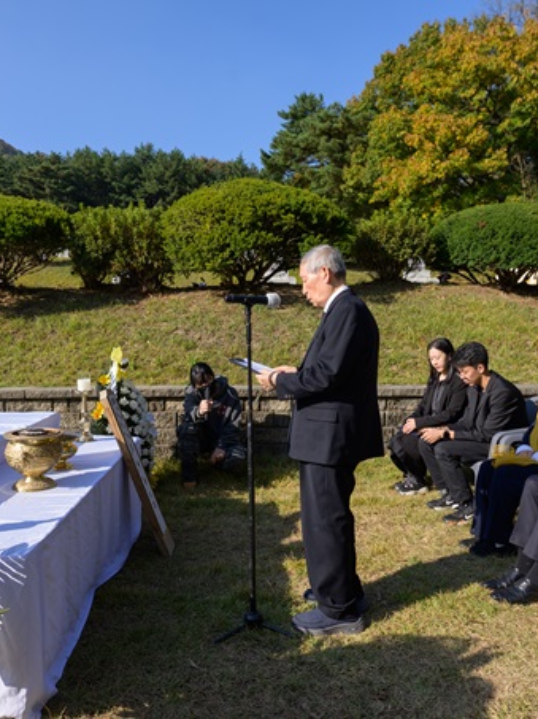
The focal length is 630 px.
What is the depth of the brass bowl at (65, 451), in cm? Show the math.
Edges: (71, 432), (63, 471)
True size ≈ 23.7 cm
Apparent size = √((71 − 63)² + (471 − 432)²) = 40 px
Depth = focal length × true size / apparent size = 630 × 23.7 / 40 = 373.3 cm
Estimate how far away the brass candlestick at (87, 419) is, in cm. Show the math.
Edges: (84, 391), (86, 442)
True size ≈ 39.5 cm
Apparent size = √((86 − 84)² + (442 − 391)²) = 51 px
Depth = focal length × true size / apparent size = 630 × 39.5 / 51 = 487.9 cm
